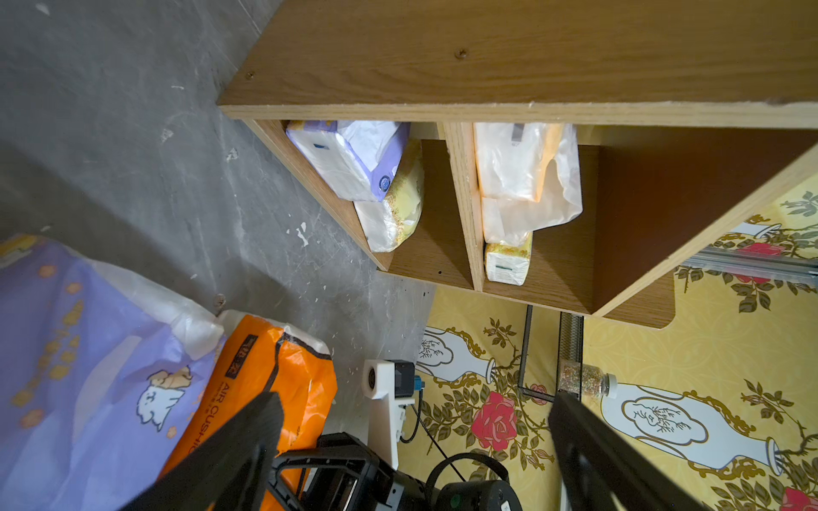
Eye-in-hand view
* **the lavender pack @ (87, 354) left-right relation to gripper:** left
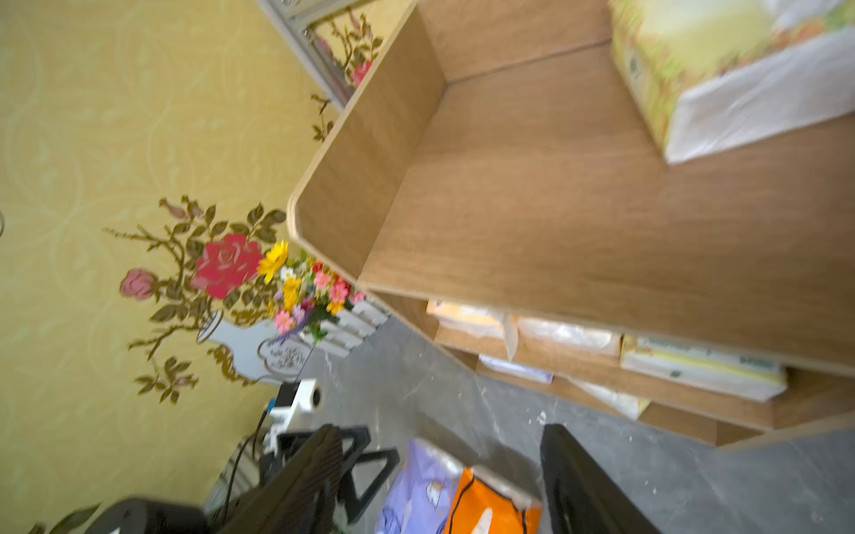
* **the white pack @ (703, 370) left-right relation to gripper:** right
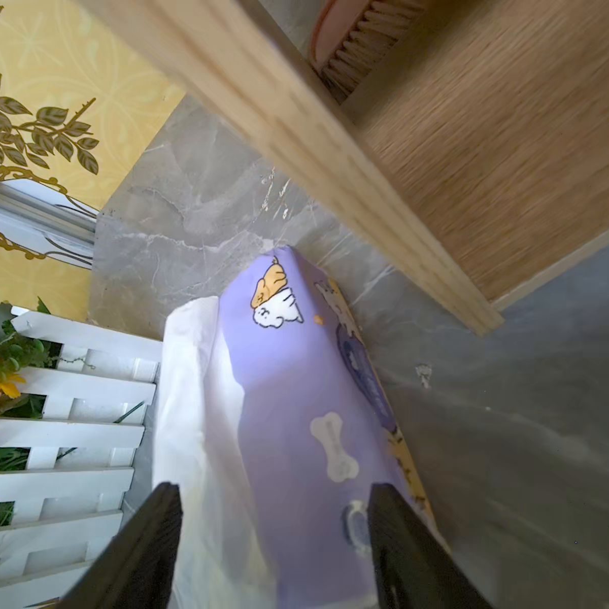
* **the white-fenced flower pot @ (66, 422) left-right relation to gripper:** left
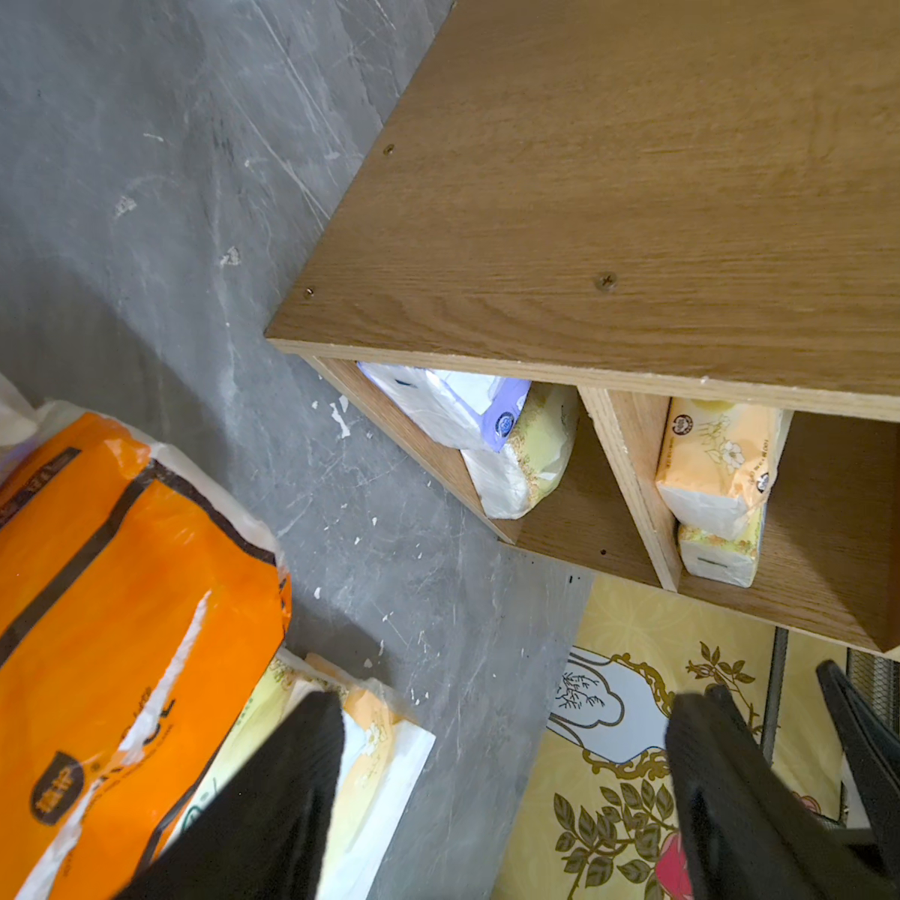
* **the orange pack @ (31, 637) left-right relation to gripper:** left
